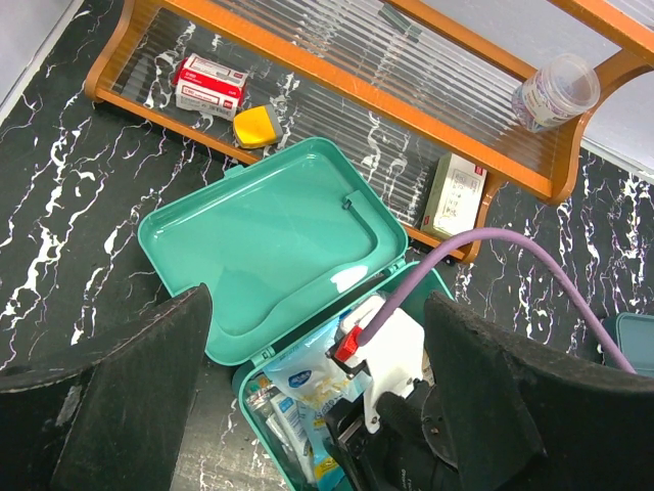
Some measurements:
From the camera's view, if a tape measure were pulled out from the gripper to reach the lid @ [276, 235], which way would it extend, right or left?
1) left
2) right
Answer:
1
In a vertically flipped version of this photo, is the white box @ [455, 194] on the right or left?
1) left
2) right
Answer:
2
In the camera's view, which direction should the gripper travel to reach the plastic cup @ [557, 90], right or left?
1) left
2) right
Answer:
2
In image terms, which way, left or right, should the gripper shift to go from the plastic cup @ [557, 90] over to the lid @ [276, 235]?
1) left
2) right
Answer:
1
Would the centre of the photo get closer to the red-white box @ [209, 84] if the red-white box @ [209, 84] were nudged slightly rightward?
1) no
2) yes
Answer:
2
